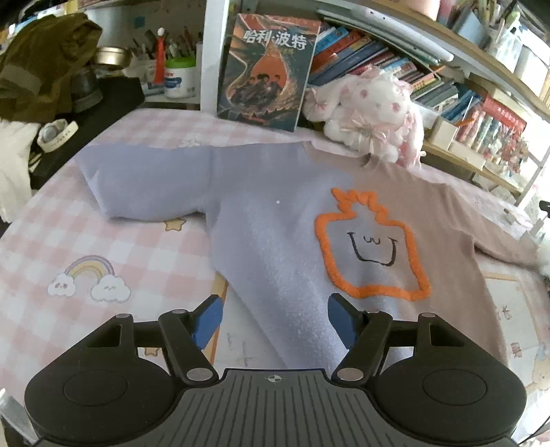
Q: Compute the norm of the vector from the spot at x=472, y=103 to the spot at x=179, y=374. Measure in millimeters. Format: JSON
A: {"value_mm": 758}
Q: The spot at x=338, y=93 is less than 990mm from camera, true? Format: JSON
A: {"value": true}
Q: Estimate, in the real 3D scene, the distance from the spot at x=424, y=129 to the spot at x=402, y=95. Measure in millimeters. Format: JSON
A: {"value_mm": 202}
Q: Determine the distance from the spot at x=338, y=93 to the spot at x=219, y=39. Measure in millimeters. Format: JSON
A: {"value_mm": 257}
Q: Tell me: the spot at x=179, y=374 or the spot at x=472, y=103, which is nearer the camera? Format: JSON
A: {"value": "spot at x=179, y=374"}
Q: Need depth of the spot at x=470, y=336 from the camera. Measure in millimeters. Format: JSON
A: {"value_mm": 217}
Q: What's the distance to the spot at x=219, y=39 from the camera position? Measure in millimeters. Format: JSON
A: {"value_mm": 377}
